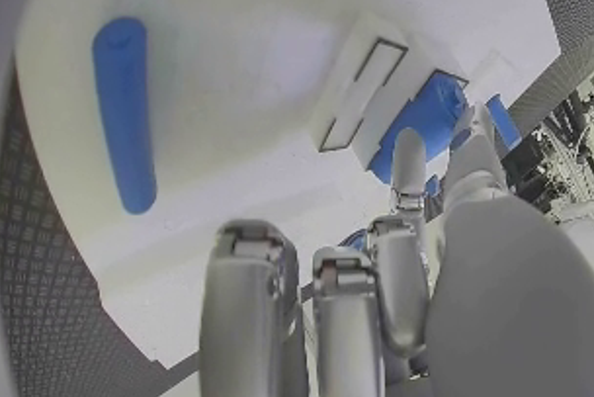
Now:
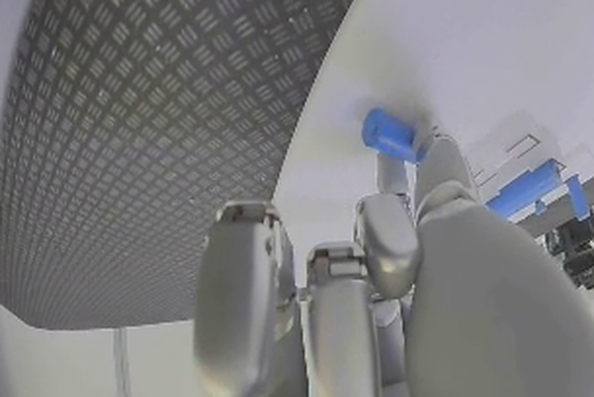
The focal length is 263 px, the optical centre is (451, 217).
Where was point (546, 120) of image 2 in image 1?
[419, 18]
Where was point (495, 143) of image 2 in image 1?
[342, 75]
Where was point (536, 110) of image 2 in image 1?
[394, 4]
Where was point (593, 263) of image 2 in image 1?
[543, 187]
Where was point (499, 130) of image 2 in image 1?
[342, 52]
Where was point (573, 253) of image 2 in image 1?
[522, 183]
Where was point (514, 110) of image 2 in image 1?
[353, 11]
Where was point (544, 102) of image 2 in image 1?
out of view
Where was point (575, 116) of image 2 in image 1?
[467, 6]
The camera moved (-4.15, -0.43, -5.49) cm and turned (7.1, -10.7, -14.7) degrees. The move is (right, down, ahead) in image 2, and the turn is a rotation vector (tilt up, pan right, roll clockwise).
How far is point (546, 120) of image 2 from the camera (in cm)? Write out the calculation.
Same point in image 1: (419, 18)
Lens distortion: too large to triangulate
Depth: about 16.9 cm
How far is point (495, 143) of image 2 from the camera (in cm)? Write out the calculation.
Same point in image 1: (342, 75)
Lens distortion: too large to triangulate
Depth: about 16.2 cm
